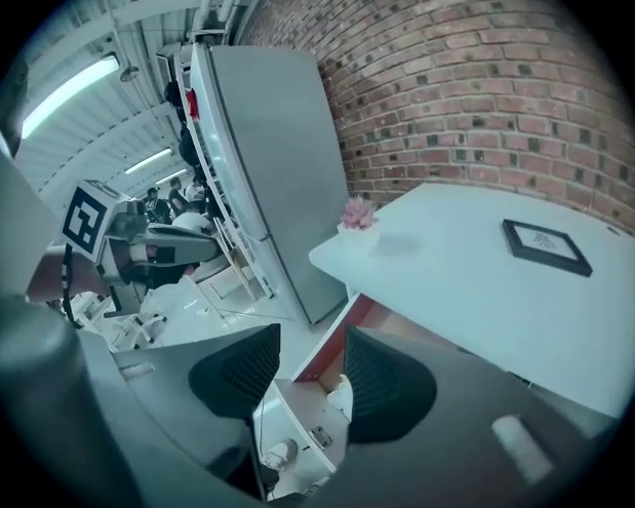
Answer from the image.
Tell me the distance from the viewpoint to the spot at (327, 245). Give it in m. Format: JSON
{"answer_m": 0.290}
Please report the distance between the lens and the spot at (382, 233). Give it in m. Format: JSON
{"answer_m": 0.276}
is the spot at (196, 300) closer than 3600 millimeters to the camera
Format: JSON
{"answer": true}
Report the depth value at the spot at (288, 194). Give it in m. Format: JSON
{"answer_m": 0.609}
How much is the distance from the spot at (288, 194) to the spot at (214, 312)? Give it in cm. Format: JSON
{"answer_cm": 138.5}
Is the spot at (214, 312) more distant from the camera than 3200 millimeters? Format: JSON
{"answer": false}
